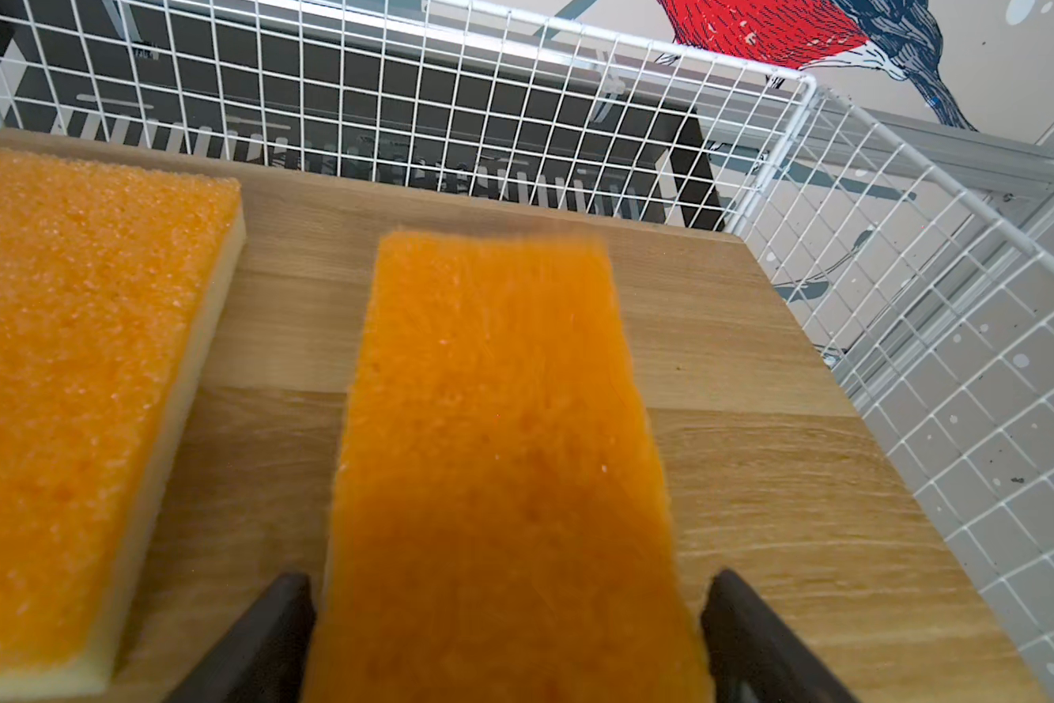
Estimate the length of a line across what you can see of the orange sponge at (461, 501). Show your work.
True size: about 6.2 cm
Edges: (333, 503), (667, 499)
Apparent size = sqrt((667 - 333)^2 + (503 - 499)^2) = 334 px
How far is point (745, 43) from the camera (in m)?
0.403
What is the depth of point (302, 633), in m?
0.090
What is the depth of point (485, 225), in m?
0.208
